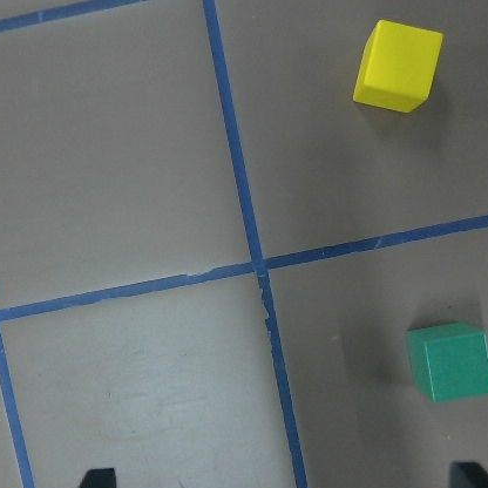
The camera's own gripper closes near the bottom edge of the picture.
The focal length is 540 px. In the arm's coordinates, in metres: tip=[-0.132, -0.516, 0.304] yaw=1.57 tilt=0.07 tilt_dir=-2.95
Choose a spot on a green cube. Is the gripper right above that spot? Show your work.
Green cube: pixel (451, 365)
Going straight down, the gripper lands at: (259, 334)
Offset right in the image: about 0.148 m
Offset up in the image: about -0.020 m
Image right, in the arm's axes = (cos(yaw), sin(yaw)) = (cos(1.57), sin(1.57)) = (0.001, 1.000)
Image up, in the arm's axes = (-sin(yaw), cos(yaw)) = (-1.000, 0.001)
Move = offset right * image right + offset up * image up = 0.148 * (0.001, 1.000) + (-0.020) * (-1.000, 0.001) = (0.020, 0.148) m
Goal = tip + move = (-0.132, -0.516) + (0.020, 0.148) = (-0.112, -0.368) m
Length of the move = sqrt(0.020^2 + 0.148^2) = 0.149 m
Lined up (within 0.02 m)? 0.149 >= 0.02, so no
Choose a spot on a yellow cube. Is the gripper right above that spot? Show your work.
Yellow cube: pixel (401, 54)
Going straight down, the gripper lands at: (259, 334)
Offset right in the image: about 0.108 m
Offset up in the image: about 0.213 m
Image right, in the arm's axes = (cos(yaw), sin(yaw)) = (cos(1.57), sin(1.57)) = (0.001, 1.000)
Image up, in the arm's axes = (-sin(yaw), cos(yaw)) = (-1.000, 0.001)
Move = offset right * image right + offset up * image up = 0.108 * (0.001, 1.000) + 0.213 * (-1.000, 0.001) = (-0.213, 0.108) m
Goal = tip + move = (-0.132, -0.516) + (-0.213, 0.108) = (-0.345, -0.408) m
Length of the move = sqrt((-0.213)^2 + 0.108^2) = 0.239 m
Lined up (within 0.02 m)? 0.239 >= 0.02, so no
